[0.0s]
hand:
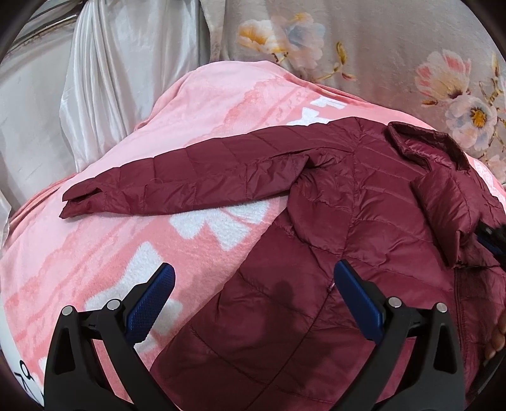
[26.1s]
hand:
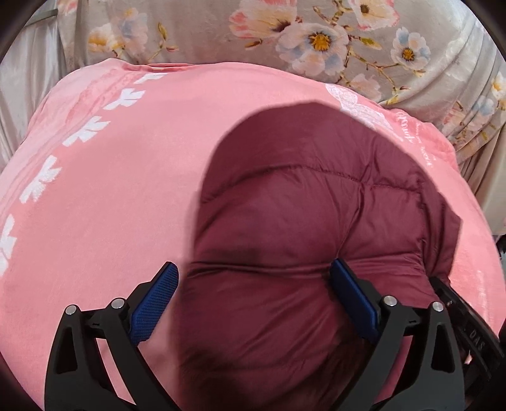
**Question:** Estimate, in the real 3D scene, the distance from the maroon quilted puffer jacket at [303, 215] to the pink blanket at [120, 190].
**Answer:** About 20.6 cm.

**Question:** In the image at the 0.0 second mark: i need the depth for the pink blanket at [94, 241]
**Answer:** 18.8 cm.

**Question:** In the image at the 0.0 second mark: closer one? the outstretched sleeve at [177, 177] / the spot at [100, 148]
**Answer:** the outstretched sleeve at [177, 177]

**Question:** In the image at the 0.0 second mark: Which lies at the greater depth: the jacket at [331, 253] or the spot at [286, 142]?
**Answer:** That would be the spot at [286, 142].

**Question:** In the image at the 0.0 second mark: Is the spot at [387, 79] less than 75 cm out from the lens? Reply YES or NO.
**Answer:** YES

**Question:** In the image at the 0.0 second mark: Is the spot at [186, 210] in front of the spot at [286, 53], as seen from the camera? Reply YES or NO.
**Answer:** YES

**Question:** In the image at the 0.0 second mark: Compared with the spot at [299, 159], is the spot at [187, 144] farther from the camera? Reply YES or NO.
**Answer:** YES

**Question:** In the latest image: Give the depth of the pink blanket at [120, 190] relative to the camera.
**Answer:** 19.3 cm, roughly.

